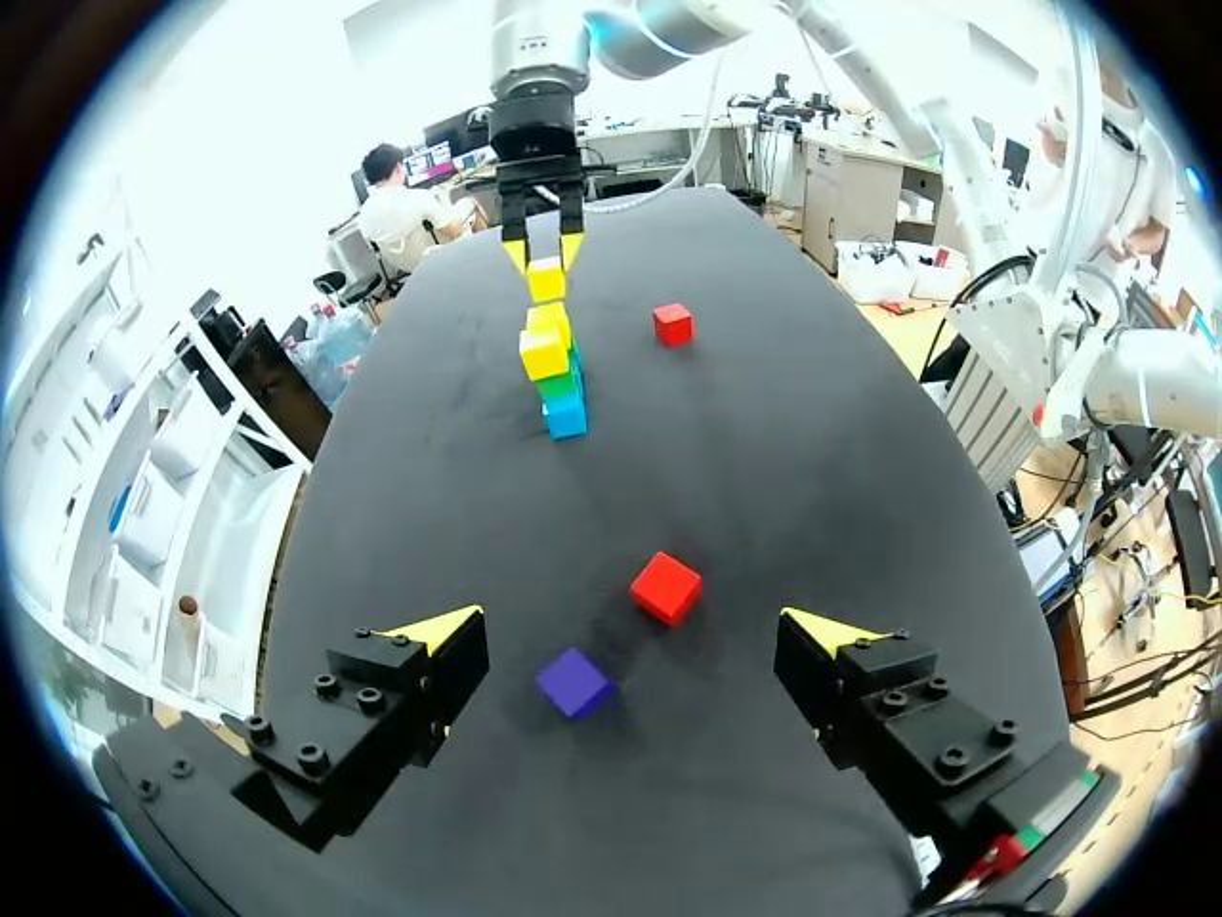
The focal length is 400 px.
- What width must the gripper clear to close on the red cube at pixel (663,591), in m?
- 0.035 m
